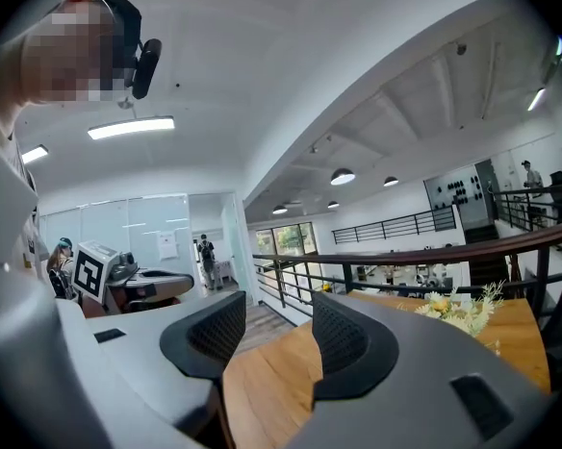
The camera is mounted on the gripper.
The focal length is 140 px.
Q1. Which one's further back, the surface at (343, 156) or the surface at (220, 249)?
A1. the surface at (220, 249)

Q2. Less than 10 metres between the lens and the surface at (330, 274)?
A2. yep

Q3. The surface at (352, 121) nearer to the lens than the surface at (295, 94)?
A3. nope

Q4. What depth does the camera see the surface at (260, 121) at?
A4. 1.58 metres

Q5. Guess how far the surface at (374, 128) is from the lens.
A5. 2.48 metres

